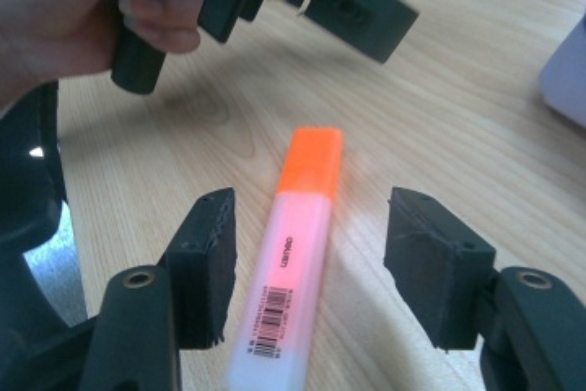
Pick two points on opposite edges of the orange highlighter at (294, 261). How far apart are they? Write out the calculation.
Physical span ≈ 2.3 cm
Opposite edges: (260, 256), (322, 266)
Apparent span = √((322 − 260)² + (266 − 256)²) = 63 px
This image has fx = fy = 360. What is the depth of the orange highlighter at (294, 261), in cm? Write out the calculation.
Distance from the camera = focal length × physical span ÷ apparent span = 360 × 2.3 ÷ 63 = 13.1 cm
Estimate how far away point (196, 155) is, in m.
0.198
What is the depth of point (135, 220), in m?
0.177
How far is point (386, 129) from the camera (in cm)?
18.2
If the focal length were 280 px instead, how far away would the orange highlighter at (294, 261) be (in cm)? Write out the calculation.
Distance from the camera = focal length × physical span ÷ apparent span = 280 × 2.3 ÷ 63 = 10.2 cm
